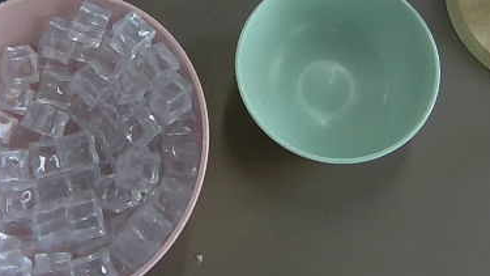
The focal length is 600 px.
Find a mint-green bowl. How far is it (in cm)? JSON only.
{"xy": [340, 59], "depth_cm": 45.1}
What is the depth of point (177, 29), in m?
0.49
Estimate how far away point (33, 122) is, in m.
0.43
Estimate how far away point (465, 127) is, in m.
0.44
